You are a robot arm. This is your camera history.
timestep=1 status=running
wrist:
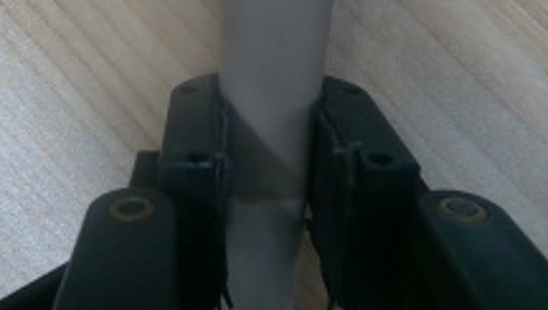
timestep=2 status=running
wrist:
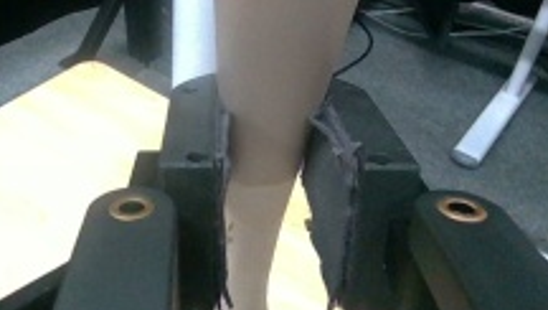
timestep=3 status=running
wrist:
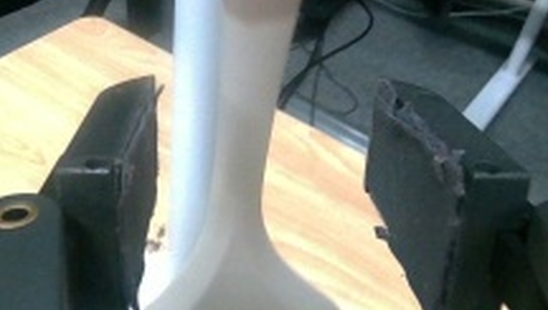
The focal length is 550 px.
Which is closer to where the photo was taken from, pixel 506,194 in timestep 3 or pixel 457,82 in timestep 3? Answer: pixel 506,194 in timestep 3
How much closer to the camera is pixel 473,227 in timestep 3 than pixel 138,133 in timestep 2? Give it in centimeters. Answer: 48.0
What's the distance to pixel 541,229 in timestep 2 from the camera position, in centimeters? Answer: 135.1
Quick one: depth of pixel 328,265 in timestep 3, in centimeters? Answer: 42.9
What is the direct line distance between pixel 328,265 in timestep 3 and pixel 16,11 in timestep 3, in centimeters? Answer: 145.5
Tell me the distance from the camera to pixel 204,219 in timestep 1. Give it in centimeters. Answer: 7.6
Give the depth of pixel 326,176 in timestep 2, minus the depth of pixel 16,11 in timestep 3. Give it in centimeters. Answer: -144.4
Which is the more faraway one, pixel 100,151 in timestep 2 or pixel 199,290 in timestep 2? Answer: pixel 100,151 in timestep 2
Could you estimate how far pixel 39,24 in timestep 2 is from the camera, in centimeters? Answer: 158.0
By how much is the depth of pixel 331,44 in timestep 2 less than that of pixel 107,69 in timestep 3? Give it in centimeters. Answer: 48.7
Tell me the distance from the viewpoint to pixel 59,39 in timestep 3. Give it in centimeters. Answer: 59.8
